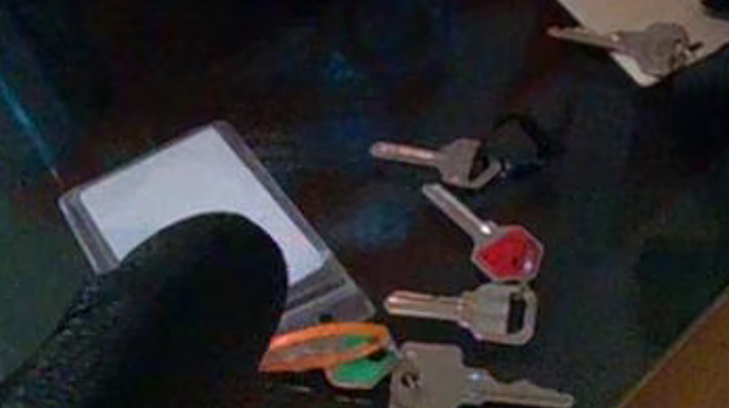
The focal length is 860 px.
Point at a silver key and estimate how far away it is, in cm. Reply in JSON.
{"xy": [436, 383], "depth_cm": 25.4}
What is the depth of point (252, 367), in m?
0.096
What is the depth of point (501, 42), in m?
0.346
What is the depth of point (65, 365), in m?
0.066
